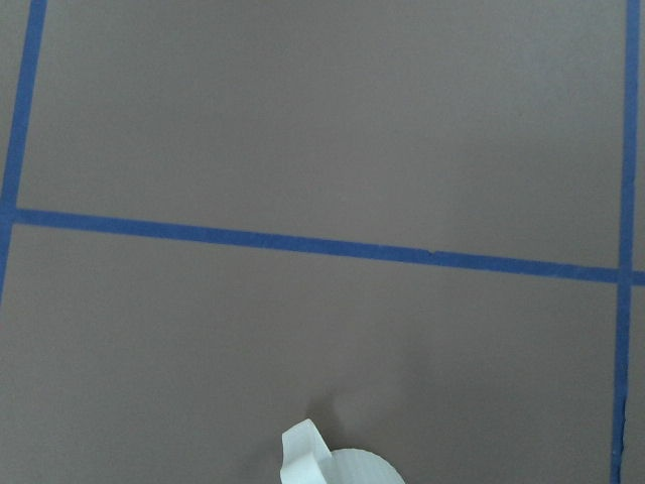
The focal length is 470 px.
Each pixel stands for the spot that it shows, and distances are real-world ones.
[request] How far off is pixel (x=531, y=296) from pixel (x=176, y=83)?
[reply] 26.9cm.
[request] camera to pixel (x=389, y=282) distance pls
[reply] 30.2cm.
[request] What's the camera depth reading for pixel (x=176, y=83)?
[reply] 30.0cm.
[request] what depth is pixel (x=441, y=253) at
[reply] 30.6cm.
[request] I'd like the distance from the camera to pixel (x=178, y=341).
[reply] 29.0cm.
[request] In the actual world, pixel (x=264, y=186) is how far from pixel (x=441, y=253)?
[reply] 12.3cm.
